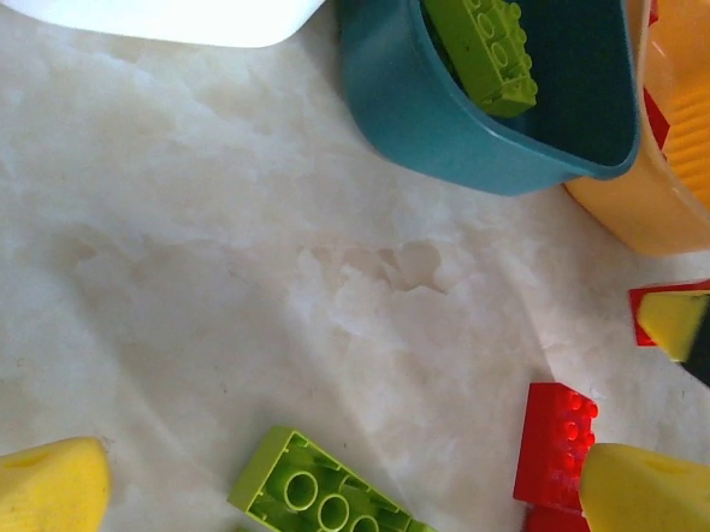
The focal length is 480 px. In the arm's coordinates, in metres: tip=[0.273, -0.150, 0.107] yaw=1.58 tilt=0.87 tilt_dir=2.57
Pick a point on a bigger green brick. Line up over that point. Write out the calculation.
Bigger green brick: pixel (294, 488)
Going straight down, the gripper lands at: (201, 438)
Error right in the image ≈ 0.030 m
Error up in the image ≈ -0.017 m
Image right, in the arm's axes = (cos(yaw), sin(yaw)) = (cos(1.58), sin(1.58)) = (-0.009, 1.000)
Image up, in the arm's axes = (-sin(yaw), cos(yaw)) = (-1.000, -0.009)
Move = error right · image right + error up · image up = 0.030 · (-0.009, 1.000) + (-0.017) · (-1.000, -0.009) = (0.017, 0.030) m
Target = tip + move = (0.273, -0.150) + (0.017, 0.030) = (0.290, -0.120) m
Length of the move = √(0.017² + 0.030²) = 0.034 m
Lined up to begin with (within 0.02 m)? 0.034 ≥ 0.02, so no
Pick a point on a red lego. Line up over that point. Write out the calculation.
Red lego: pixel (558, 438)
Going straight down, the gripper lands at: (201, 438)
Error right in the image ≈ 0.177 m
Error up in the image ≈ -0.004 m
Image right, in the arm's axes = (cos(yaw), sin(yaw)) = (cos(1.58), sin(1.58)) = (-0.009, 1.000)
Image up, in the arm's axes = (-sin(yaw), cos(yaw)) = (-1.000, -0.009)
Move = error right · image right + error up · image up = 0.177 · (-0.009, 1.000) + (-0.004) · (-1.000, -0.009) = (0.002, 0.177) m
Target = tip + move = (0.273, -0.150) + (0.002, 0.177) = (0.275, 0.027) m
Length of the move = √(0.002² + 0.177²) = 0.177 m
Lined up to begin with (within 0.02 m)? 0.177 ≥ 0.02, so no
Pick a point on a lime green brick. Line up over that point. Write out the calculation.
Lime green brick: pixel (484, 39)
Going straight down, the gripper lands at: (201, 438)
Error right in the image ≈ 0.112 m
Error up in the image ≈ 0.191 m
Image right, in the arm's axes = (cos(yaw), sin(yaw)) = (cos(1.58), sin(1.58)) = (-0.009, 1.000)
Image up, in the arm's axes = (-sin(yaw), cos(yaw)) = (-1.000, -0.009)
Move = error right · image right + error up · image up = 0.112 · (-0.009, 1.000) + 0.191 · (-1.000, -0.009) = (-0.192, 0.110) m
Target = tip + move = (0.273, -0.150) + (-0.192, 0.110) = (0.081, -0.040) m
Length of the move = √((-0.192)² + 0.110²) = 0.221 m
Lined up to begin with (within 0.02 m)? 0.221 ≥ 0.02, so no
